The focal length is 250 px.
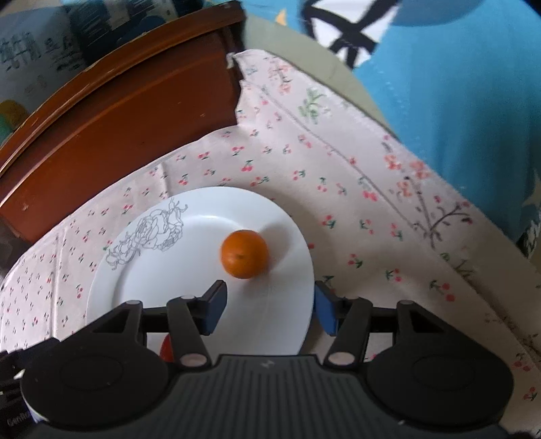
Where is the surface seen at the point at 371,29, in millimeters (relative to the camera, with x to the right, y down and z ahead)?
(46, -87, 78)

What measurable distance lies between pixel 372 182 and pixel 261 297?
101 millimetres

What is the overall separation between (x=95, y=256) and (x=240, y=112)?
0.245 meters

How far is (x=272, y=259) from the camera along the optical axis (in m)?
0.168

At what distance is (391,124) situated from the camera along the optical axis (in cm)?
10.1

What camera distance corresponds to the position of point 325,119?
0.157m

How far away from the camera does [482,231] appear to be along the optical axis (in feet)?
0.262

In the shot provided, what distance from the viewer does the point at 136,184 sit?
295mm

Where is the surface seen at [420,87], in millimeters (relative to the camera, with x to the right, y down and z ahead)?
(61, -56, 75)

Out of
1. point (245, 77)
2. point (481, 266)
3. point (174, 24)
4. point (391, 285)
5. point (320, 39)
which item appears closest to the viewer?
point (481, 266)

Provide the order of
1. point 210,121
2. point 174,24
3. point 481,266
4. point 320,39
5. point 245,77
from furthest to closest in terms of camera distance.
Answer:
point 210,121 → point 245,77 → point 174,24 → point 320,39 → point 481,266

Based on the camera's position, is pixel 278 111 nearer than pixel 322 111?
No

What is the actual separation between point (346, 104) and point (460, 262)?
10.6cm

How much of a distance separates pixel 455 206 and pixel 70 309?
0.336 metres

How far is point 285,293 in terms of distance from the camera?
0.145m

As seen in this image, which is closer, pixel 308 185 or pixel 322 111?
pixel 322 111

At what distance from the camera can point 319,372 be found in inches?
2.04

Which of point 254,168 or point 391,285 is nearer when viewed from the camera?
point 391,285

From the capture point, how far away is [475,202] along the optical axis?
0.077 metres

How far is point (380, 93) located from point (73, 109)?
312mm

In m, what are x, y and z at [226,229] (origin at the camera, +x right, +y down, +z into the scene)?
(-0.034, 0.002, 0.209)

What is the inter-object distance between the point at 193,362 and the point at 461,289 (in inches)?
5.21

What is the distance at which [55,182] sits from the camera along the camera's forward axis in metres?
0.257
